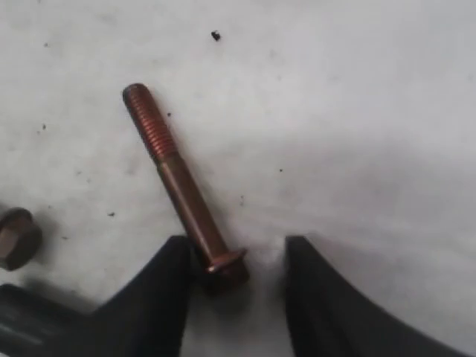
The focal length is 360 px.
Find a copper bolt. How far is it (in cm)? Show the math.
Position in the image: (181, 183)
Edges: (147, 87), (231, 287)
Size in pixels = sqrt((231 - 147)^2 + (287 - 87)^2) = 217 px
Real size ≈ 7.1 cm
Distance = focal length * real size / size in pixels = 360 * 7.1 / 217 = 11.8 cm
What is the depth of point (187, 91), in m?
0.131
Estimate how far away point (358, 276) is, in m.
0.127
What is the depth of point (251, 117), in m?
0.130
